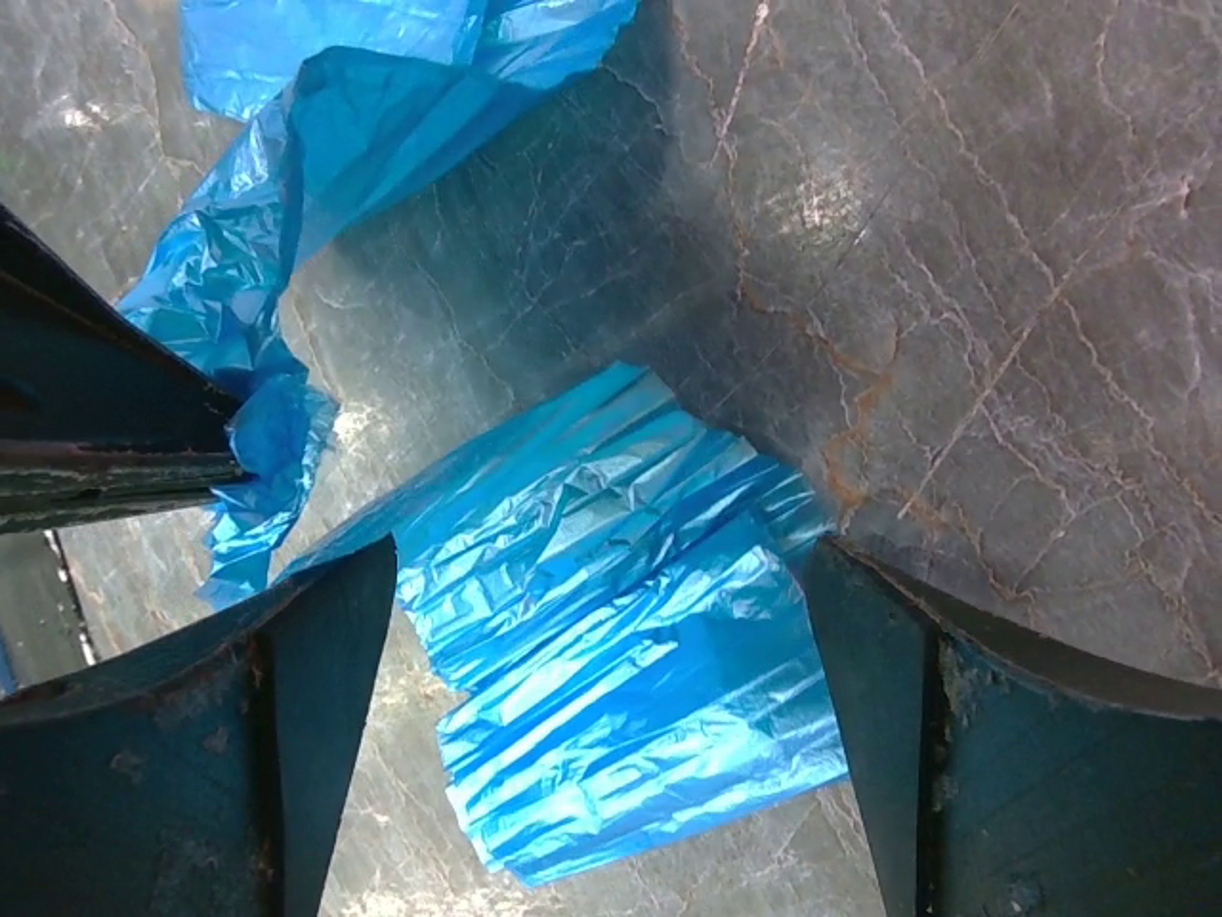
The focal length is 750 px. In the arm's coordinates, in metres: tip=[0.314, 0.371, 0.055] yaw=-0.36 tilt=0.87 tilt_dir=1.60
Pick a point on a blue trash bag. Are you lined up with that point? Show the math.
Blue trash bag: at (600, 553)
Going straight down, the gripper lands at: (650, 523)
Offset right in the image: about -0.012 m
Offset up in the image: about -0.008 m
Image right, in the arm's axes = (cos(yaw), sin(yaw)) = (cos(-0.36), sin(-0.36)) = (0.936, -0.352)
Image up, in the arm's axes = (-sin(yaw), cos(yaw)) = (0.352, 0.936)
Move = offset right * image right + offset up * image up = -0.012 * (0.936, -0.352) + (-0.008) * (0.352, 0.936) = (-0.014, -0.003) m
Goal = tip + move = (0.314, 0.371) + (-0.014, -0.003) = (0.300, 0.368) m
Length of the move = sqrt((-0.014)^2 + (-0.003)^2) = 0.014 m
Lined up (within 0.02 m)? 0.014 < 0.02, so yes
